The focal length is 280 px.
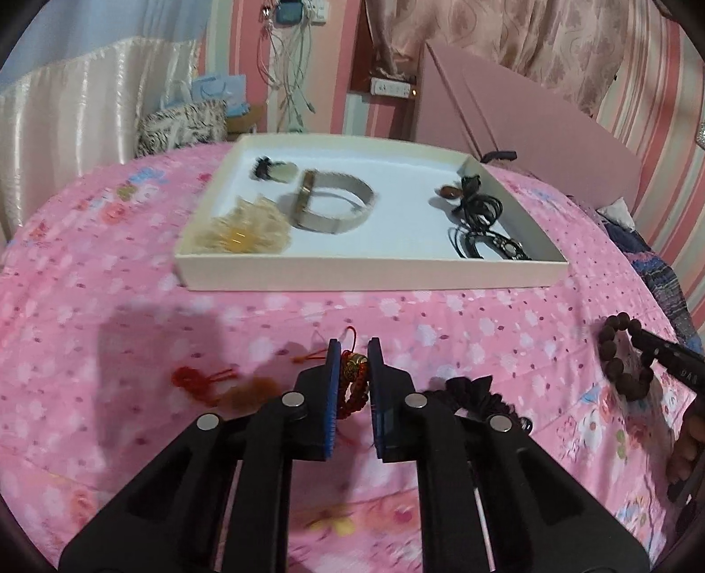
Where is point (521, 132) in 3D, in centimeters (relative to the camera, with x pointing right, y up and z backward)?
(70.6, 64.0, -86.2)

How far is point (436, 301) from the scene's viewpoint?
195mm

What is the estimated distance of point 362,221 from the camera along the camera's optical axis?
239 millimetres

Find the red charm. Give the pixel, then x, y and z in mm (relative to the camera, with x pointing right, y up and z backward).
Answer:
(354, 380), at (1, -40, -113)

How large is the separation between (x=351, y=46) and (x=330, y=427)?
105.7cm

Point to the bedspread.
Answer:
[130, 308]

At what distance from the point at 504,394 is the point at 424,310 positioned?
3.16 inches

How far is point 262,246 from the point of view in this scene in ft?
0.594

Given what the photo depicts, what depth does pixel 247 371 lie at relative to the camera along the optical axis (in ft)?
0.456

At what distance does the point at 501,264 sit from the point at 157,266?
0.877 ft

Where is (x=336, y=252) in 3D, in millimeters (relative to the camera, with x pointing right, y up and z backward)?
(-12, 27, -214)

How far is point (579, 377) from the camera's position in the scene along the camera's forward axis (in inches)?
6.10

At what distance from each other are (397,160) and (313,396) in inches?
13.68

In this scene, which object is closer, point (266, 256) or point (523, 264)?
point (266, 256)

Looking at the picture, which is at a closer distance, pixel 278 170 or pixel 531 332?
pixel 531 332

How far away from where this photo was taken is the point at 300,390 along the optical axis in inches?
3.42

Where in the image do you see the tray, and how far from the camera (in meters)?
[371,275], 0.180 meters

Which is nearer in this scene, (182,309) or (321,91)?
(182,309)

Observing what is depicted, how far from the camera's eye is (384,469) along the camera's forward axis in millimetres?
112

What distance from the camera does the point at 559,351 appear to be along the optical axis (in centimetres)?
17.3
